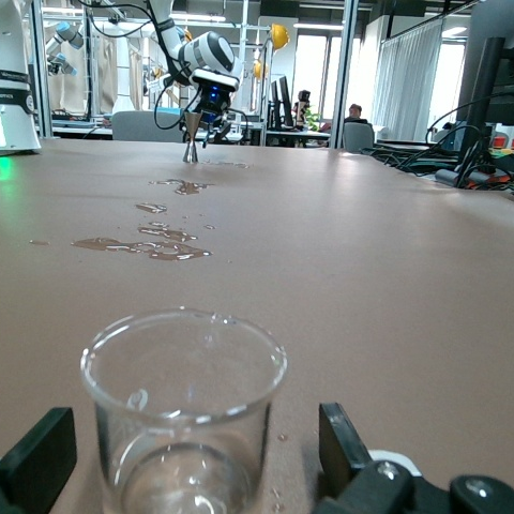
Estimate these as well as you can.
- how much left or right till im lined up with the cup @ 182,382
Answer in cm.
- left 0.9 centimetres
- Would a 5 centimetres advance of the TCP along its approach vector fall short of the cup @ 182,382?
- no
